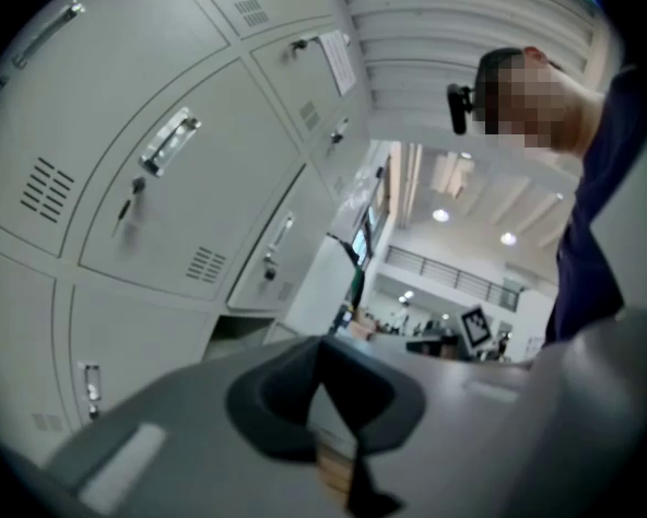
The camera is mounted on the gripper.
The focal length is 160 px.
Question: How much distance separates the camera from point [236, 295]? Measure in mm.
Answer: 347 mm

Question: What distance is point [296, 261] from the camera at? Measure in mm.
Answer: 535 mm

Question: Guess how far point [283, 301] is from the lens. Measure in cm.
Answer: 55.0 cm

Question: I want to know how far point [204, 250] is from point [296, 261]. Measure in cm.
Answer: 30.0 cm

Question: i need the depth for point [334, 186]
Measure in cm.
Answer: 59.0 cm

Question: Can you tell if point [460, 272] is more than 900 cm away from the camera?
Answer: No

